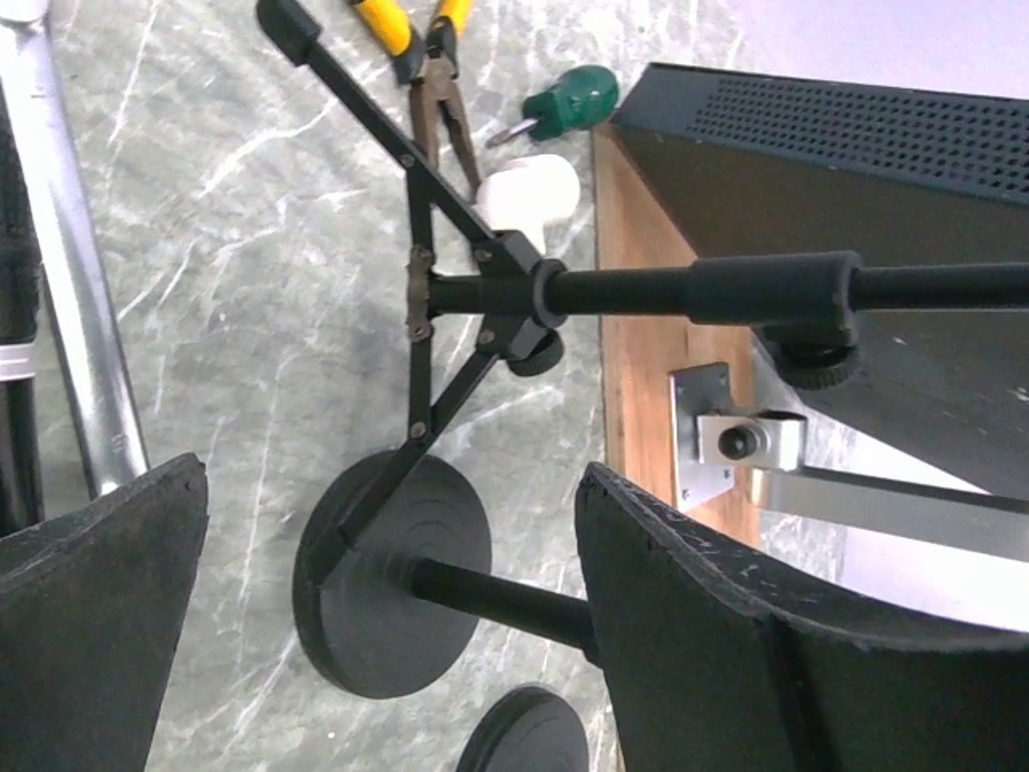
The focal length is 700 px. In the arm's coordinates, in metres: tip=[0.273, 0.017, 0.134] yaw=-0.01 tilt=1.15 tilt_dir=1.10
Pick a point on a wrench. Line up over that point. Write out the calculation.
Wrench: at (121, 454)
Going straight down, the gripper lands at: (146, 455)
Gap right in the picture: about -0.010 m
Gap up in the picture: about 0.001 m
Picture right, in the arm's axes = (cos(yaw), sin(yaw)) = (cos(-0.01), sin(-0.01)) = (1.000, -0.010)
Picture up, in the arm's axes = (-sin(yaw), cos(yaw)) = (0.010, 1.000)
Move = gap right * picture right + gap up * picture up = -0.010 * (1.000, -0.010) + 0.001 * (0.010, 1.000) = (-0.010, 0.001) m
Target = tip + move = (0.273, 0.017) + (-0.010, 0.001) = (0.263, 0.018) m
Length of the move = sqrt((-0.010)^2 + 0.001^2) = 0.010 m
Lined up to begin with (within 0.02 m)? 0.010 < 0.02, so yes
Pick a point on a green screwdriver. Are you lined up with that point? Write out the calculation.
Green screwdriver: at (574, 105)
Going straight down, the gripper lands at: (146, 455)
Gap right in the picture: about 0.215 m
Gap up in the picture: about 0.190 m
Picture right, in the arm's axes = (cos(yaw), sin(yaw)) = (cos(-0.01), sin(-0.01)) = (1.000, -0.010)
Picture up, in the arm's axes = (-sin(yaw), cos(yaw)) = (0.010, 1.000)
Move = gap right * picture right + gap up * picture up = 0.215 * (1.000, -0.010) + 0.190 * (0.010, 1.000) = (0.217, 0.188) m
Target = tip + move = (0.273, 0.017) + (0.217, 0.188) = (0.490, 0.205) m
Length of the move = sqrt(0.217^2 + 0.188^2) = 0.287 m
Lined up (within 0.02 m)? 0.287 >= 0.02, so no
